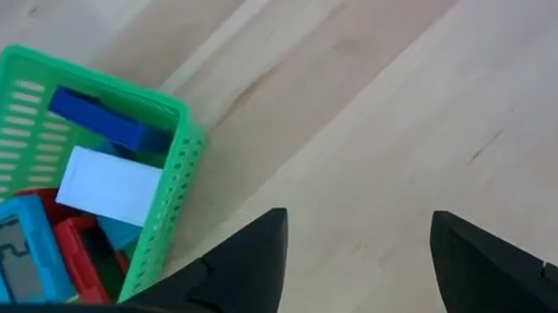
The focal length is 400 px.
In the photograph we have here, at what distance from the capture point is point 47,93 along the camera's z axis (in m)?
0.254

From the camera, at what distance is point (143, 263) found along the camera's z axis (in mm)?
222

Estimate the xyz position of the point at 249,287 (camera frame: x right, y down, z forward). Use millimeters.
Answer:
(-5, 23, 71)

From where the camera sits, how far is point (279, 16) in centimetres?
25.6

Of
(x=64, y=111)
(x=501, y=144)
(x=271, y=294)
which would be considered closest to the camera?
(x=271, y=294)

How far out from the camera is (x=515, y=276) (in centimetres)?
6.5

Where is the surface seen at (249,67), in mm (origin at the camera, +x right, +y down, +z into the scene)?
(-18, -57, 259)

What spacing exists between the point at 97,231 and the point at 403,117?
0.200 m

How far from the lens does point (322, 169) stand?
0.246m

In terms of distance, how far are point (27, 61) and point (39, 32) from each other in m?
0.075

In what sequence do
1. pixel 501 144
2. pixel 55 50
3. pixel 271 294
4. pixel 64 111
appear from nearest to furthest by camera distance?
pixel 271 294 → pixel 501 144 → pixel 64 111 → pixel 55 50

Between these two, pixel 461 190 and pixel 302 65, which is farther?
pixel 302 65

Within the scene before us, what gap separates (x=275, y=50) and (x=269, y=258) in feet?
0.635

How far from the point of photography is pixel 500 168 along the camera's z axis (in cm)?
22.3

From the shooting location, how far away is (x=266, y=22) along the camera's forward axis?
0.258 m

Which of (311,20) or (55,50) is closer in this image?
(311,20)

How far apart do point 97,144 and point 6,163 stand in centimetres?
4.9

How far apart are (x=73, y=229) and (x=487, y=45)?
10.46 inches

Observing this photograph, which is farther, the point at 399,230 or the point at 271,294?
the point at 399,230

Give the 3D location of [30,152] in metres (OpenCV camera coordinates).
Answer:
(-0.149, -0.003, 0.258)

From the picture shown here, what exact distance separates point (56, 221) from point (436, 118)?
0.232m

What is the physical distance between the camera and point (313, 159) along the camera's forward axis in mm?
248

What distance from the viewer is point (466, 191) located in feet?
0.744
